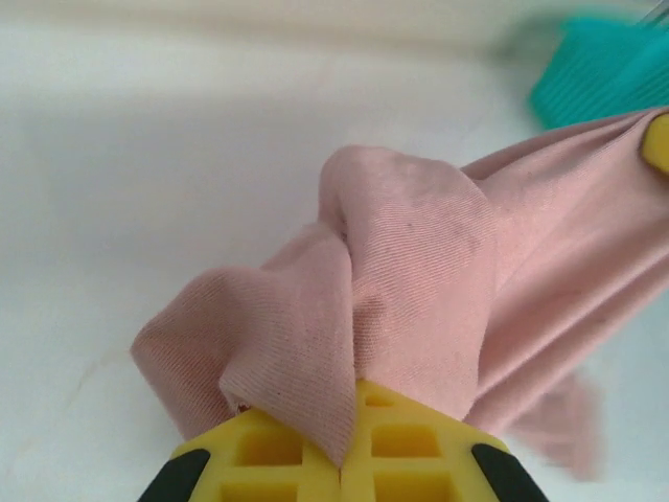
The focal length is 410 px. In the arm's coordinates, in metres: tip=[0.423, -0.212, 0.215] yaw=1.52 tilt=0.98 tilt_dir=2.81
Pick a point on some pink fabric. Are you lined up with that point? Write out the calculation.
Pink fabric: at (440, 282)
Going straight down, the gripper lands at: (222, 440)
Offset right in the image ≈ 0.024 m
Offset up in the image ≈ 0.029 m
Image right, in the arm's axes = (cos(yaw), sin(yaw)) = (cos(1.52), sin(1.52)) = (0.051, 0.999)
Image up, in the arm's axes = (-sin(yaw), cos(yaw)) = (-0.999, 0.051)
Move = offset right · image right + offset up · image up = 0.024 · (0.051, 0.999) + 0.029 · (-0.999, 0.051) = (-0.028, 0.025) m
New position = tip + move = (0.423, -0.212) + (-0.028, 0.025) = (0.395, -0.187) m
Length of the move = √((-0.028)² + 0.025²) = 0.038 m
Lined up (within 0.02 m)? 0.038 ≥ 0.02, so no
